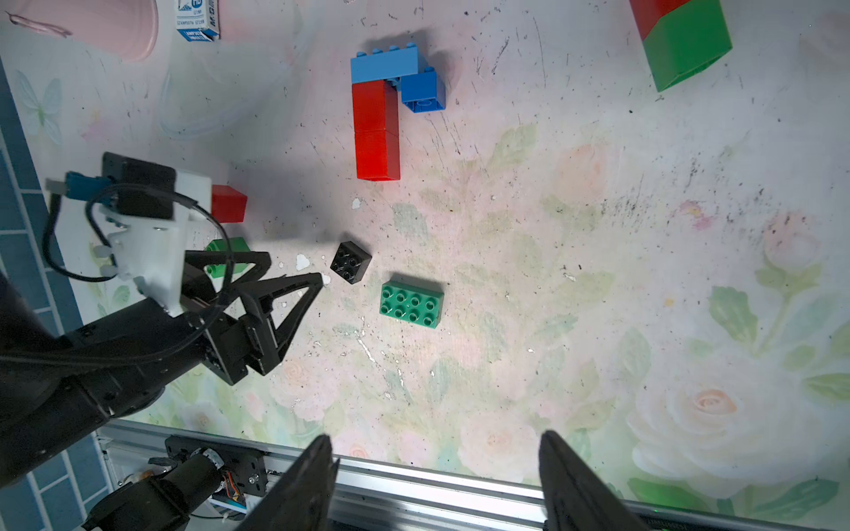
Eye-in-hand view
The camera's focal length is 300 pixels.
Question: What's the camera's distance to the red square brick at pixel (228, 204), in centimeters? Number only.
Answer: 35.1

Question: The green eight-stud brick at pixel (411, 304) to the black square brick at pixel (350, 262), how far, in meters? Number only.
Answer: 0.077

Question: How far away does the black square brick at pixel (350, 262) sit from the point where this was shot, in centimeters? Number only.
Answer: 32.0

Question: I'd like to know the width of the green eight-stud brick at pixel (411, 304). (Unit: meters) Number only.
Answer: 0.035

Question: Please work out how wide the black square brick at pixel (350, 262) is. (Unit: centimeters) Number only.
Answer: 3.6

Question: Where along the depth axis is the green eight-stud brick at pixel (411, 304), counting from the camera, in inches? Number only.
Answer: 12.2

